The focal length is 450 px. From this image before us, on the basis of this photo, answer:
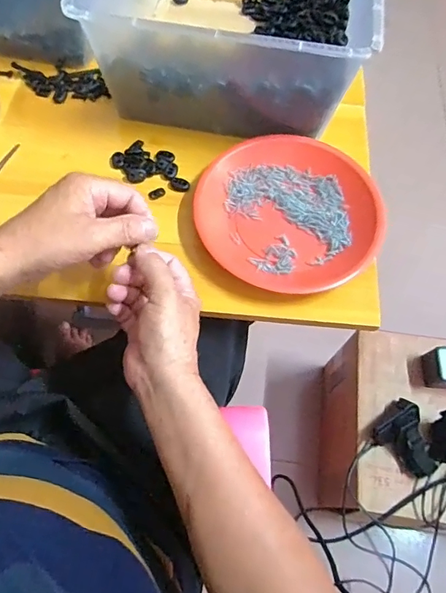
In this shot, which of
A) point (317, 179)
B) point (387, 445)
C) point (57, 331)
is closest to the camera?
point (317, 179)

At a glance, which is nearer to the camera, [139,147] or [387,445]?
[139,147]

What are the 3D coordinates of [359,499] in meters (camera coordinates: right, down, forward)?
(0.192, 0.287, 0.633)

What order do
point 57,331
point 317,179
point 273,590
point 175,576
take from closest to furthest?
point 273,590 → point 175,576 → point 317,179 → point 57,331

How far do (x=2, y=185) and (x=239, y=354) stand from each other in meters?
0.330

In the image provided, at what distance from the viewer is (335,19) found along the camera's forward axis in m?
0.559

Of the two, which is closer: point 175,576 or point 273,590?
point 273,590

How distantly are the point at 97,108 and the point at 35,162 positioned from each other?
0.114m

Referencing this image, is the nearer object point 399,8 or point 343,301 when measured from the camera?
point 343,301

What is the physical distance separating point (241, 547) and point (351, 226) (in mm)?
330

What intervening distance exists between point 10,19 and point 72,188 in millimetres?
393

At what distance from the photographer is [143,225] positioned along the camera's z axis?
0.375 meters

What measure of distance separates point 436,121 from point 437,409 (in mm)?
973

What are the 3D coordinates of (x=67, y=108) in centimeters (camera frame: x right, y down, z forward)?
(-19.5, -23.6, 55.6)

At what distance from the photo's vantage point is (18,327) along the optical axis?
32.80 inches

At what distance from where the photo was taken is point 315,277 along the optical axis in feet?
1.516

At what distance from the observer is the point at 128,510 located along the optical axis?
42.0cm

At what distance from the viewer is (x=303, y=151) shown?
51.8 cm

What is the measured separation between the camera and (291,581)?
1.046 ft

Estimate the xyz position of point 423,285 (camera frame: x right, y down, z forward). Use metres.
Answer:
(0.510, -0.027, 1.153)

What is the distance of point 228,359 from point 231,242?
13.0 cm

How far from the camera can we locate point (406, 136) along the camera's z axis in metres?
1.360

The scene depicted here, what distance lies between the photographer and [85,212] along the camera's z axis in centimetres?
35.4
